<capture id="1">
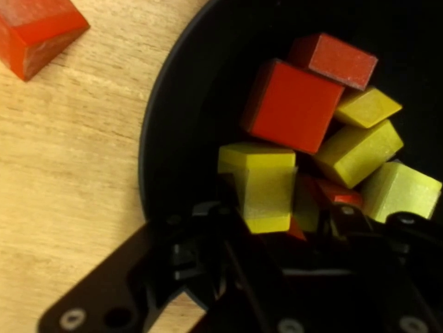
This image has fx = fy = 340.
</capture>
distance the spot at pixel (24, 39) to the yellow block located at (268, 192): 123 mm.
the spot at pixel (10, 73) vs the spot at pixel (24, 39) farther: The spot at pixel (10, 73).
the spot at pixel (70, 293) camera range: 84 mm.
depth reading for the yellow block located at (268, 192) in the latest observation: 163 mm.
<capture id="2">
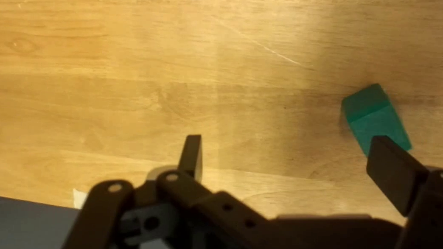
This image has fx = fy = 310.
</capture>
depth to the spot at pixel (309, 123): 243 mm.
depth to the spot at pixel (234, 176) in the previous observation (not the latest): 163 mm.
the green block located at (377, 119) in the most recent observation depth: 187 mm.
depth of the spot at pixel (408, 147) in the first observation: 194 mm.
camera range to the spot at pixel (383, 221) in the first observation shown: 172 mm.
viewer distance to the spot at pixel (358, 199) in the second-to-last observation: 177 mm.
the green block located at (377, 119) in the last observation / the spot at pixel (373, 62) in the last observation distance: 50 mm.
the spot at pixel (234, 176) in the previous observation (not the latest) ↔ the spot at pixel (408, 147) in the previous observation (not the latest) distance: 104 mm.
